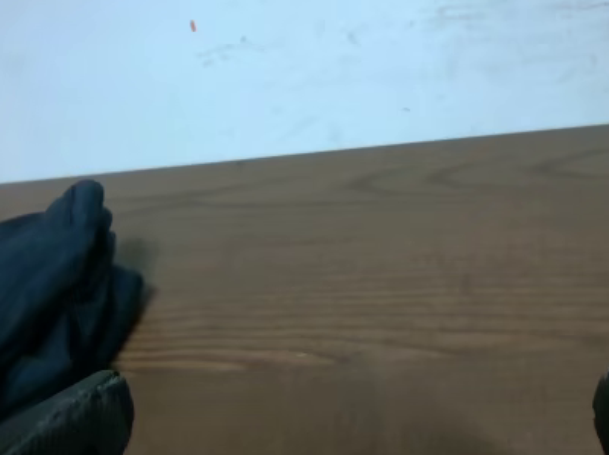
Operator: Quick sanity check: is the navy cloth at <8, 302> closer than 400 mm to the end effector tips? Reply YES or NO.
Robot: YES
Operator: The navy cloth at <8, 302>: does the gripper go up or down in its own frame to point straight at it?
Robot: down
